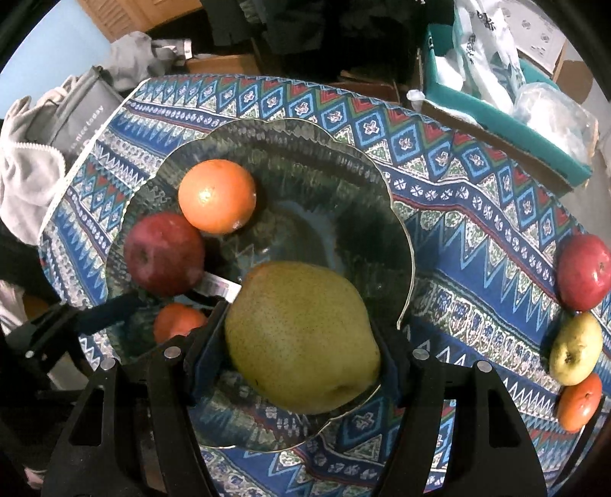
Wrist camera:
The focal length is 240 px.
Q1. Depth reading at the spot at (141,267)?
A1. 14.7 cm.

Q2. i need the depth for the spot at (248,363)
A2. 8.2 cm.

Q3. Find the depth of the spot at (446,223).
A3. 13.5 cm.

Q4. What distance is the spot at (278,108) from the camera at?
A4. 21.5 cm.

